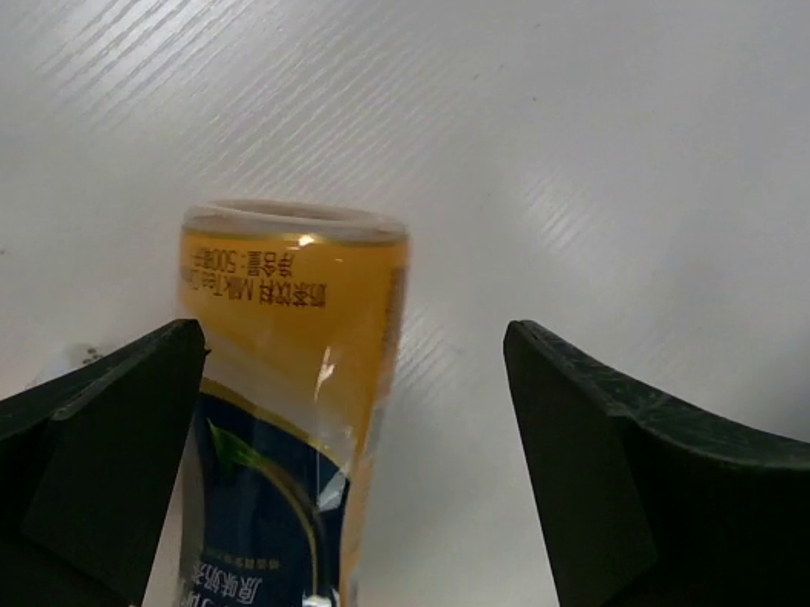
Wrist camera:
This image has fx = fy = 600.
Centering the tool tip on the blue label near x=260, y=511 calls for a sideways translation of 2 cm to the left.
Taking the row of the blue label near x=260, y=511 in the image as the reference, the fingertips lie above it.
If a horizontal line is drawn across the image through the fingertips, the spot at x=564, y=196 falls above it.
